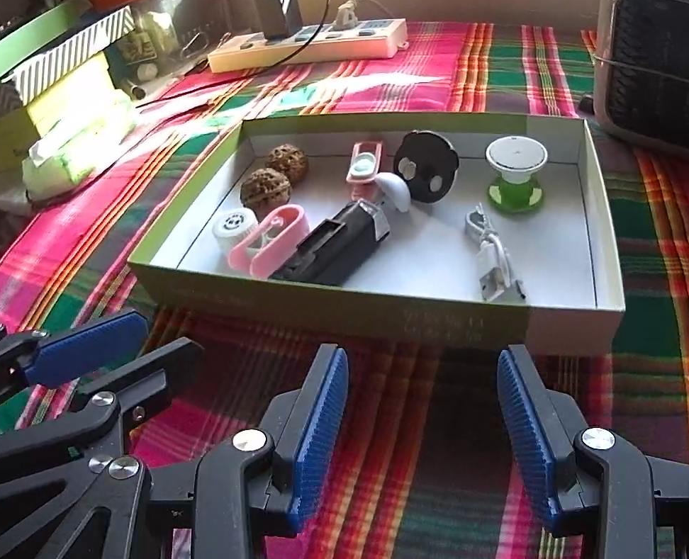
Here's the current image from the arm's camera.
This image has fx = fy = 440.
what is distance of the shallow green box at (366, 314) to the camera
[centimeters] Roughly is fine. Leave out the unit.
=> 18
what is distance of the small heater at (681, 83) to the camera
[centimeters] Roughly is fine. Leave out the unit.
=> 19
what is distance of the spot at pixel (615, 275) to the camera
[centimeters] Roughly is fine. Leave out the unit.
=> 15
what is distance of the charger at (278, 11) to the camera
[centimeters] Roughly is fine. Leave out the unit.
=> 44
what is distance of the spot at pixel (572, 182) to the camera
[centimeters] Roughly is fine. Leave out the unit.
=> 23
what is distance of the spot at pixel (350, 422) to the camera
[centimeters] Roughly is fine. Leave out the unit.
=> 17
